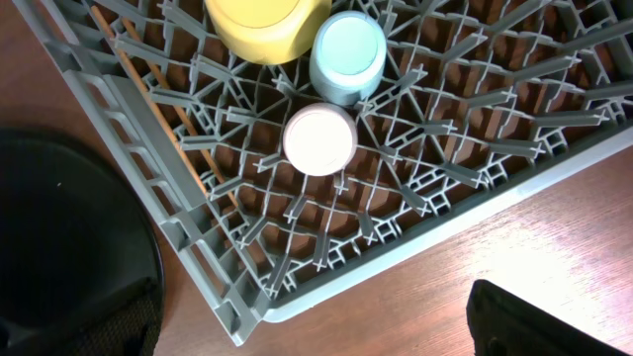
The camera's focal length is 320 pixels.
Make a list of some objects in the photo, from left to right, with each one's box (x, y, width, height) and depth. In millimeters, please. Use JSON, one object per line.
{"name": "gray plastic dish rack", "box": [14, 0, 619, 345], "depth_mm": 348}
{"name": "yellow cup", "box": [205, 0, 126, 64], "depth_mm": 270}
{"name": "white round cup", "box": [283, 103, 74, 73], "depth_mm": 266}
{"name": "light blue cup", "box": [310, 11, 77, 95], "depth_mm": 255}

